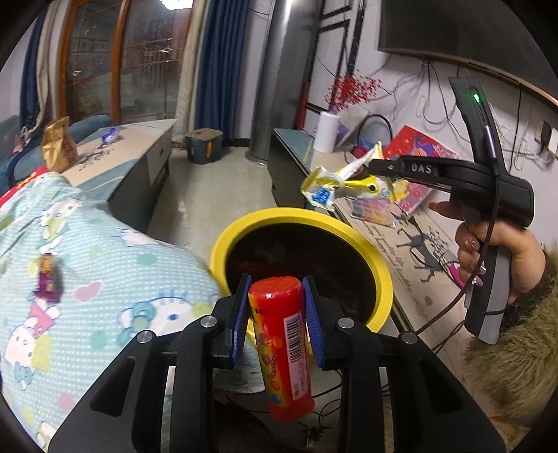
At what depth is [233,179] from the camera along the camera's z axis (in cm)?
151.6

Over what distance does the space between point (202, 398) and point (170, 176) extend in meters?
1.675

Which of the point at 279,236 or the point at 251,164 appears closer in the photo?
the point at 279,236

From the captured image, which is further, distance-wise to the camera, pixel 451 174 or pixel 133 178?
pixel 133 178

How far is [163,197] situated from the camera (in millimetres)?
1226

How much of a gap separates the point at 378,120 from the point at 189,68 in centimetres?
157.5

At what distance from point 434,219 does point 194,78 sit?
78.25 inches

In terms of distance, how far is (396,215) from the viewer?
613 millimetres

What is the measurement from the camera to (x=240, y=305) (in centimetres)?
9.4

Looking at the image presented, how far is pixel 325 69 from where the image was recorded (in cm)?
126.8

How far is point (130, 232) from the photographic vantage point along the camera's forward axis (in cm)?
22.4

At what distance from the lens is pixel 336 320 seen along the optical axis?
0.082 m

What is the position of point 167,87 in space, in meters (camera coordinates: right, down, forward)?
(-1.152, -1.469, 1.653)

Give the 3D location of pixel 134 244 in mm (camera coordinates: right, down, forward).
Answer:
(-162, 18, 203)

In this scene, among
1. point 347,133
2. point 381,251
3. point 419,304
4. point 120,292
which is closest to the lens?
point 120,292

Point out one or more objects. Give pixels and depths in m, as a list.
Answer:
- bin (378, 275): 0.302 m
- red candy tube (283, 342): 0.097 m
- blanket (105, 279): 0.158 m

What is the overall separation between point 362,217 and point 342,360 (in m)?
0.533

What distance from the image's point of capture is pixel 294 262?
434 millimetres
